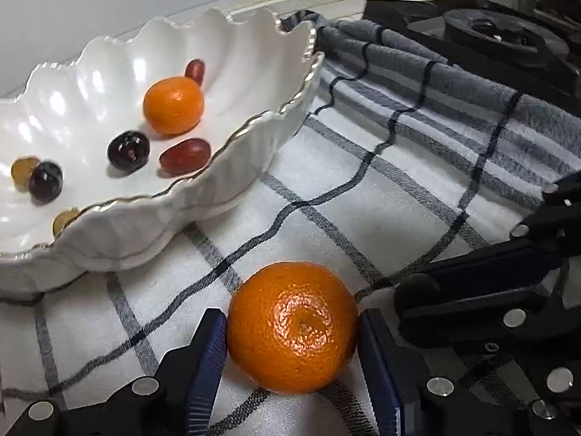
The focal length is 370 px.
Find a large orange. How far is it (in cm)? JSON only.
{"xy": [294, 326], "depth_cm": 10.9}
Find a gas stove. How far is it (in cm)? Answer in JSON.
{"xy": [492, 41], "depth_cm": 22.2}
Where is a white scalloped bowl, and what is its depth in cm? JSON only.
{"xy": [237, 172], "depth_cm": 14.0}
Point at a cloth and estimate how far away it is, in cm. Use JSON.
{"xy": [445, 88], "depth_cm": 21.4}
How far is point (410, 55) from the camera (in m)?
0.229
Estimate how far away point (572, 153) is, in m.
0.166
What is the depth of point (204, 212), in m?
0.153
